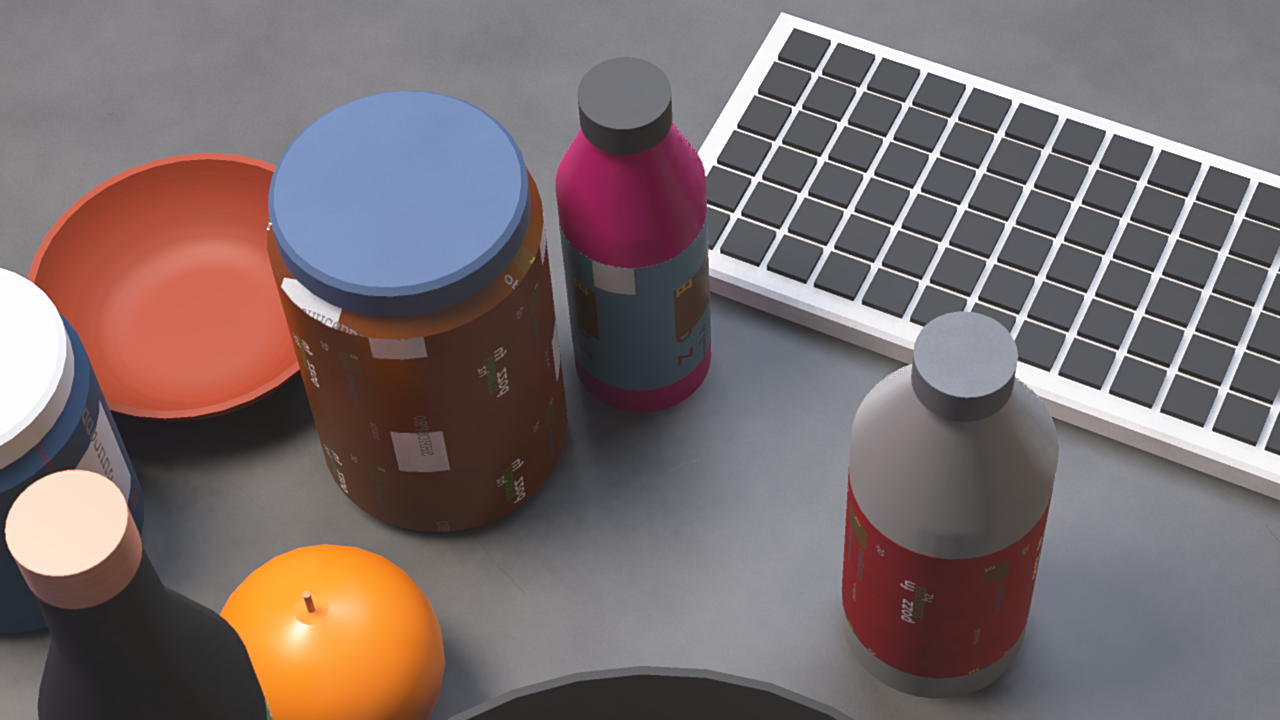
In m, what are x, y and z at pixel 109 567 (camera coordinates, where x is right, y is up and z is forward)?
(-0.130, -0.051, 0.597)

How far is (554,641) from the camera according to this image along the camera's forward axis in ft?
2.74

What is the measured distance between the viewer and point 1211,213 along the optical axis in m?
0.90

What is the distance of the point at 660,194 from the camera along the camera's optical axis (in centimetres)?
79.3

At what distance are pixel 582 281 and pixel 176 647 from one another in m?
0.24

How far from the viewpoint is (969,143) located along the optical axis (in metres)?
0.93

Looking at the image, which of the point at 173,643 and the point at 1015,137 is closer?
the point at 173,643

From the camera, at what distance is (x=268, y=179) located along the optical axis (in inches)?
36.11

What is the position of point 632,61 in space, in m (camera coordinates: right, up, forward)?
(-0.002, 0.096, 0.783)

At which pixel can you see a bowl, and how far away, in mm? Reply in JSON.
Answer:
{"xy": [173, 287], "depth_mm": 921}

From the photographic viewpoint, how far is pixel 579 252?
0.82 metres

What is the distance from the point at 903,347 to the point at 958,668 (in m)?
0.14

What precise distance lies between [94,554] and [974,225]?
41.6 cm

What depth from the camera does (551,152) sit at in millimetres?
955

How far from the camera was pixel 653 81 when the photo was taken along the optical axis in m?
0.78

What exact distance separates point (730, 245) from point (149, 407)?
0.22m

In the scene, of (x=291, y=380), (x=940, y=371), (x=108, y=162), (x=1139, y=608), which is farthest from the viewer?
(x=108, y=162)

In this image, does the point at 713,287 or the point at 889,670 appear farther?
the point at 713,287
